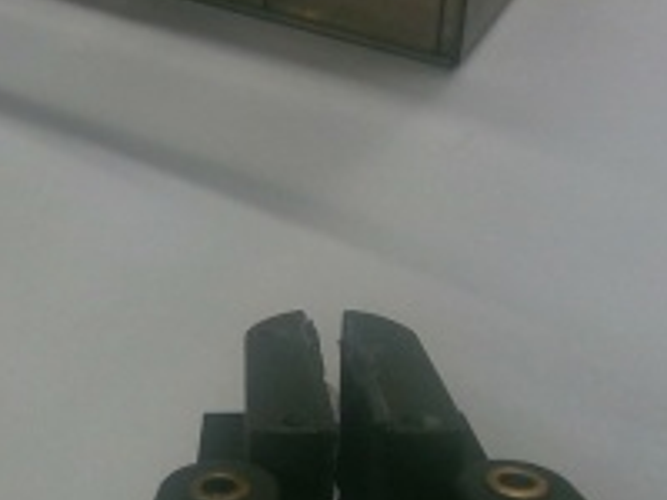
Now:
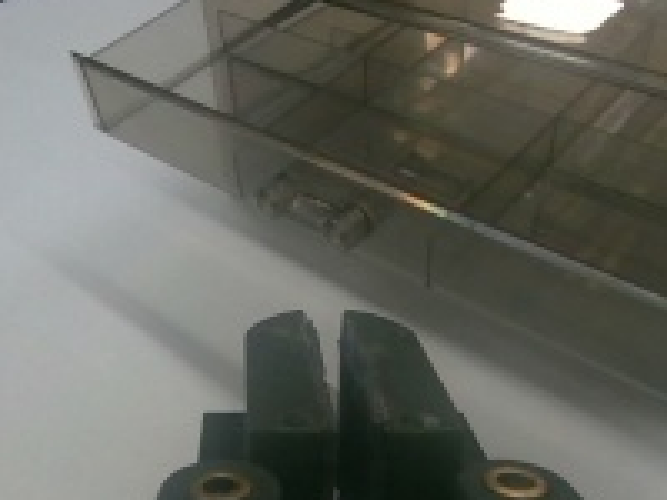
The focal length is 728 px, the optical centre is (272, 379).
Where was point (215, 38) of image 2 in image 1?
out of view
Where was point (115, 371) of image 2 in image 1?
out of view
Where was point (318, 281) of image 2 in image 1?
[82, 11]
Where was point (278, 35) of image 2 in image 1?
out of view
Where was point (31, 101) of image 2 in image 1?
out of view
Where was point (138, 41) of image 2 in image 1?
out of view
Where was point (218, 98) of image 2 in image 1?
out of view
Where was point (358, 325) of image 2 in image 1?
on the gripper
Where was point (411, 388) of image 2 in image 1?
on the gripper
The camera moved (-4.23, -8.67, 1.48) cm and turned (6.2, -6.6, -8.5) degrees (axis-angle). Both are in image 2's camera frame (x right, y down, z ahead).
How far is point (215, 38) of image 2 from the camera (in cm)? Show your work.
Match in image 1: out of view, so can't triangulate
Depth ≈ 28.8 cm
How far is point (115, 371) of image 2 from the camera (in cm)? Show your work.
Match in image 1: out of view, so can't triangulate
Depth ≈ 28.4 cm
